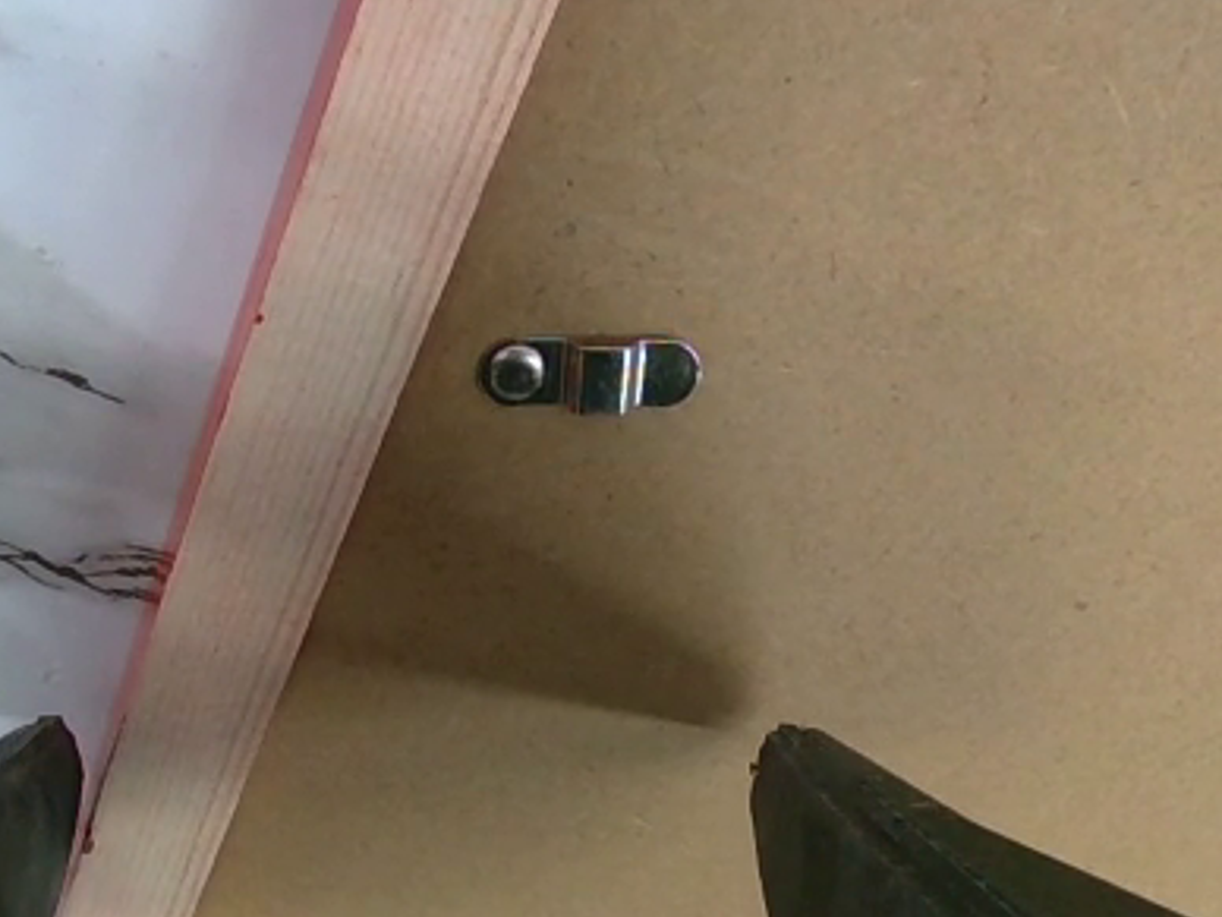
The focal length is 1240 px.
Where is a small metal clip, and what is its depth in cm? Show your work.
Location: (596, 376)
Edge pixels: (480, 376), (700, 376)
Size in the image = 700 − 480 = 220 px
Real size ≈ 2.5 cm
Distance from the camera = focal length × real size / size in the image = 1240 × 2.5 / 220 = 14.1 cm
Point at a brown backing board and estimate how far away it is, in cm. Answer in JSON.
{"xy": [1028, 162], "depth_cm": 12.9}
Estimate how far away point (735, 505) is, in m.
0.15
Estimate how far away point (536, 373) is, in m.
0.14
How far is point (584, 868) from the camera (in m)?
0.18
